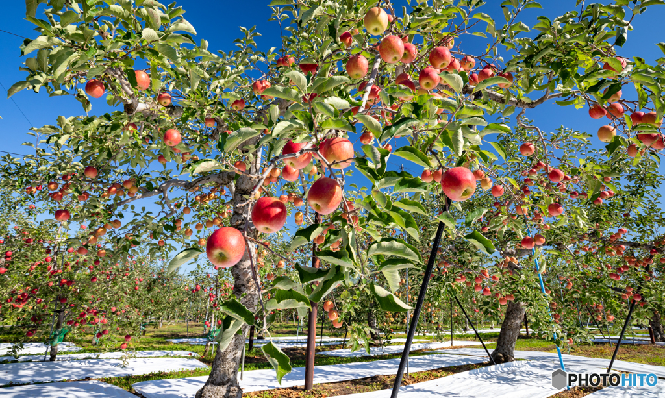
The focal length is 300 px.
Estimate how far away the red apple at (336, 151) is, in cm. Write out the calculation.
Opposite edges: (319, 151), (354, 151)
Real size ≈ 13.7 cm
Size in pixels = 354 - 319 = 35 px
Depth = focal length × real size / size in pixels = 300 × 13.7 / 35 = 117.4 cm
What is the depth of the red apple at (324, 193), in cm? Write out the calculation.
Opposite edges: (324, 177), (324, 214)
Real size ≈ 13.2 cm
Size in pixels = 214 - 177 = 37 px
Depth = focal length × real size / size in pixels = 300 × 13.2 / 37 = 107.0 cm
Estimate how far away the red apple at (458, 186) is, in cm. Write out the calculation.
Opposite edges: (440, 183), (476, 183)
Real size ≈ 14.3 cm
Size in pixels = 476 - 440 = 36 px
Depth = focal length × real size / size in pixels = 300 × 14.3 / 36 = 119.2 cm
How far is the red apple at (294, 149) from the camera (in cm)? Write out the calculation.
Opposite edges: (282, 153), (311, 153)
Real size ≈ 13.9 cm
Size in pixels = 311 - 282 = 29 px
Depth = focal length × real size / size in pixels = 300 × 13.9 / 29 = 143.8 cm
